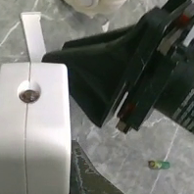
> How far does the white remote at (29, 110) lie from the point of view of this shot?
93 millimeters
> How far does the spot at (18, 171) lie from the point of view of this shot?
88 millimeters
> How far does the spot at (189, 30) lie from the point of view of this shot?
250 millimeters
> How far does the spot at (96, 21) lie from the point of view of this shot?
457 millimeters
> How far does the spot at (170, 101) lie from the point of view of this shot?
274 millimeters
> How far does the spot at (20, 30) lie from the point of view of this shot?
356 millimeters
